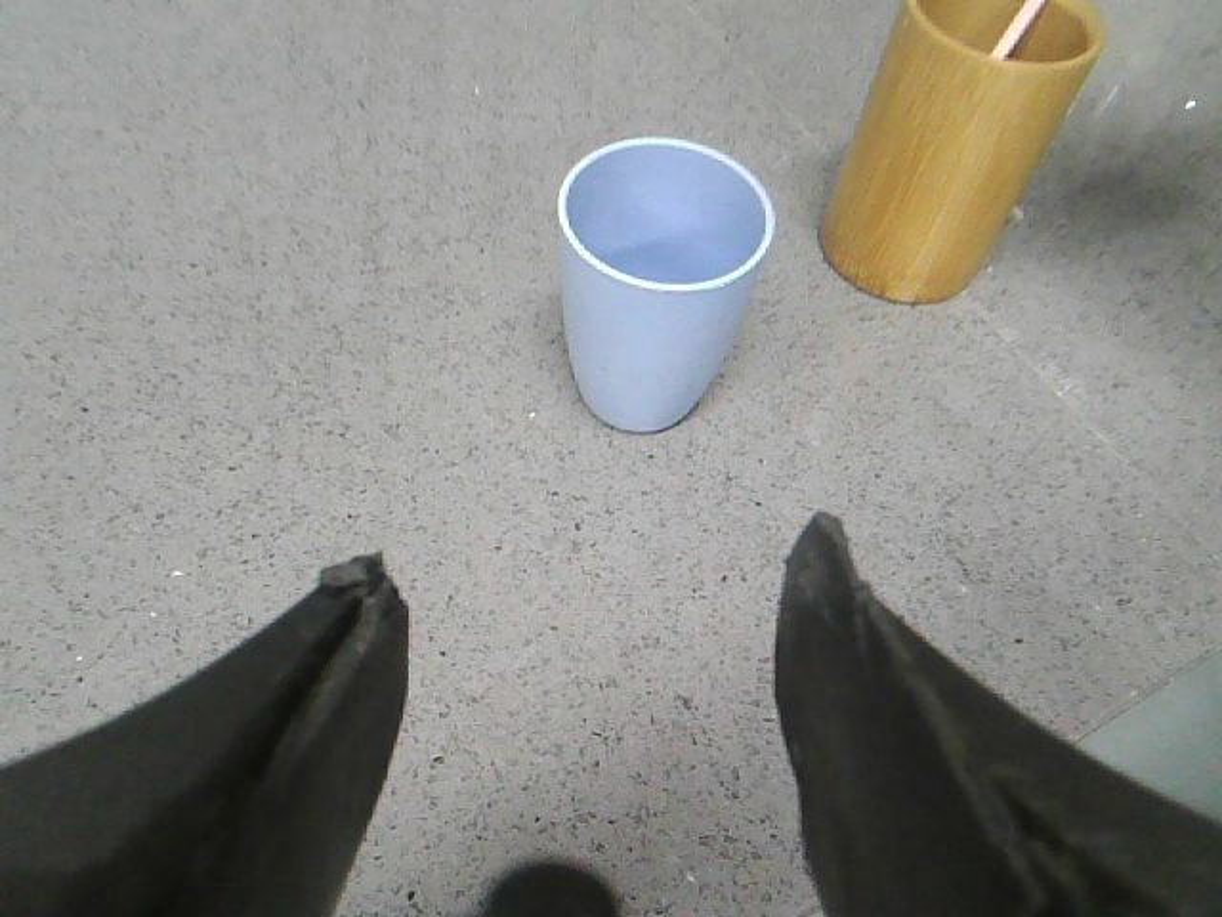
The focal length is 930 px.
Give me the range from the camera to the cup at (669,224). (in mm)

It's 383 mm away.

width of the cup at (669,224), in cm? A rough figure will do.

7 cm

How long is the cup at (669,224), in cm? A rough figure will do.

Roughly 12 cm.

